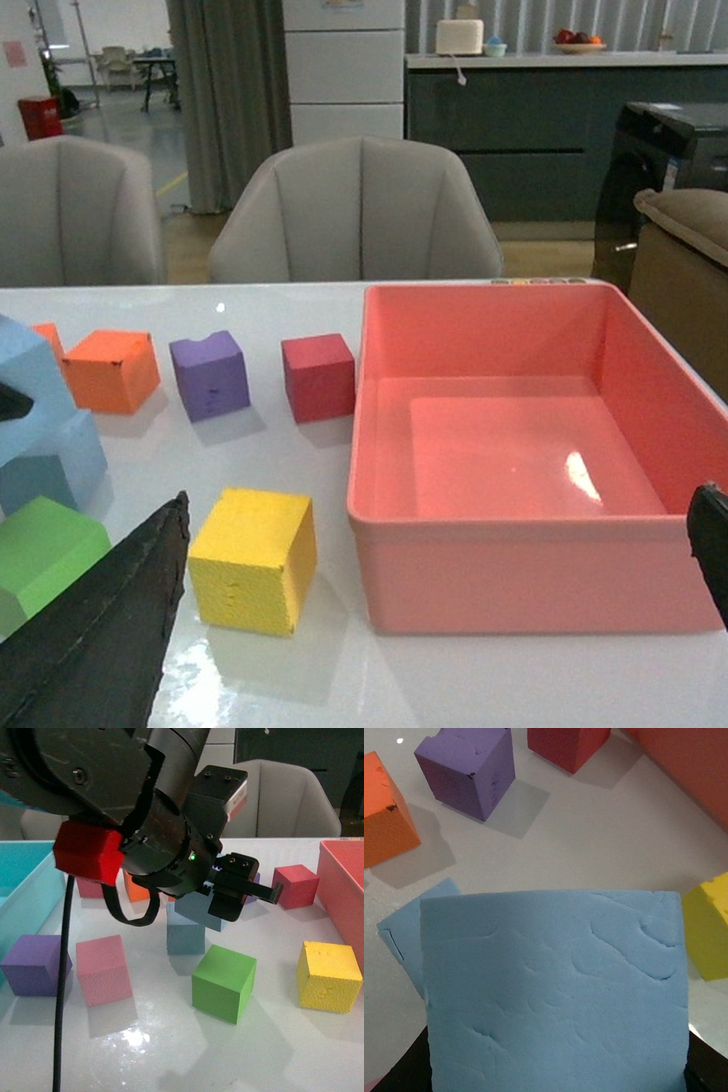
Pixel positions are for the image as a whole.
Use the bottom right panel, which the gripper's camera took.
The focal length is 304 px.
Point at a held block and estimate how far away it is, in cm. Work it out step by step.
Pixel: (553, 993)
Endpoints: (426, 991), (687, 991)
Size in pixels = 687 − 426 = 261 px
Physical size ≈ 5.6 cm
Distance from the camera = focal length × physical size / size in pixels = 304 × 5.6 / 261 = 6.5 cm
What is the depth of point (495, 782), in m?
0.262
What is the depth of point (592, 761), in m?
0.298
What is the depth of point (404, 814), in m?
0.253
